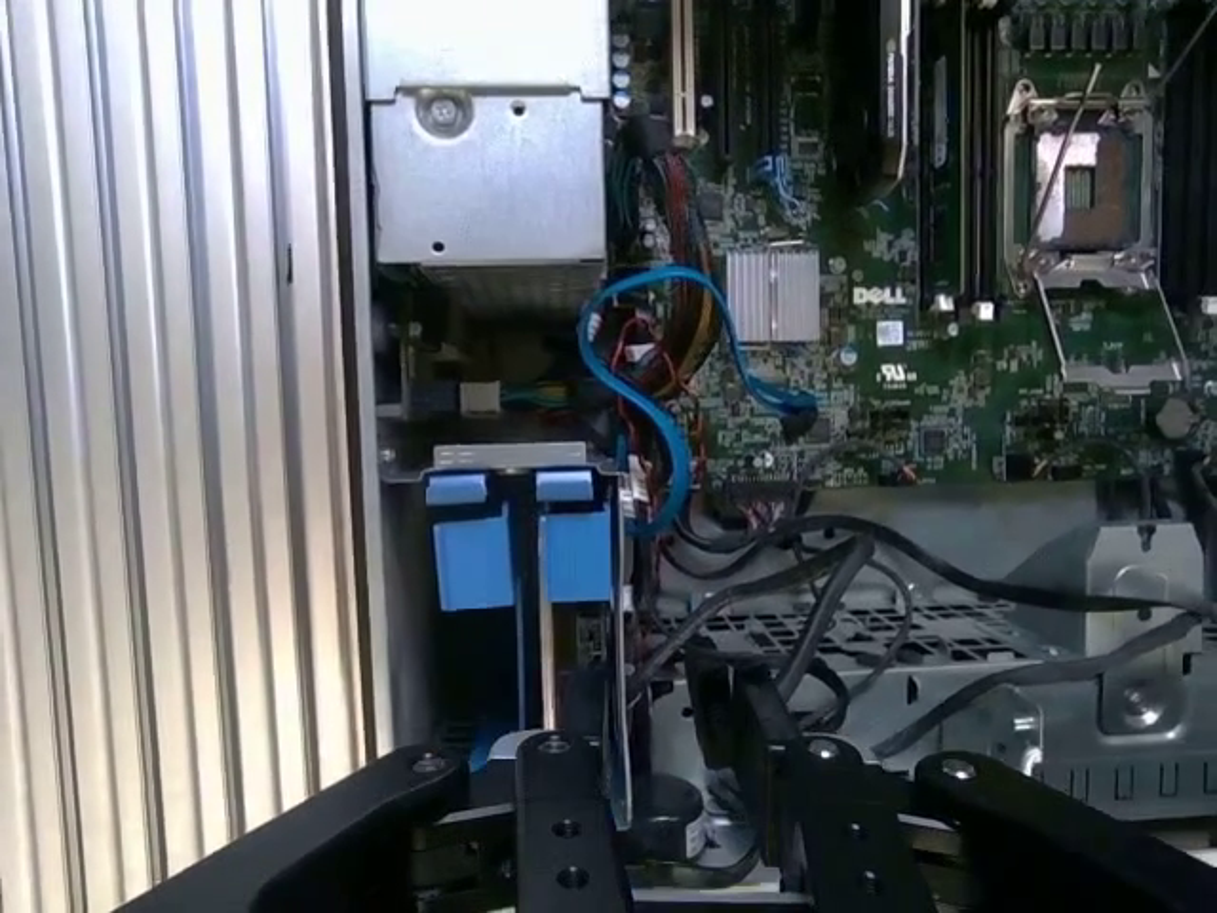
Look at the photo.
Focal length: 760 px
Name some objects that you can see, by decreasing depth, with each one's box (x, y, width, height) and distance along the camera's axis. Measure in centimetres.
1. green motherboard: [694, 0, 521, 487]; 36.6 cm
2. black cable: [675, 500, 88, 55]; 35.9 cm
3. silver heat sink: [726, 247, 95, 97]; 35.1 cm
4. black cable: [801, 561, 114, 169]; 28.6 cm
5. black cable: [873, 616, 325, 145]; 26.1 cm

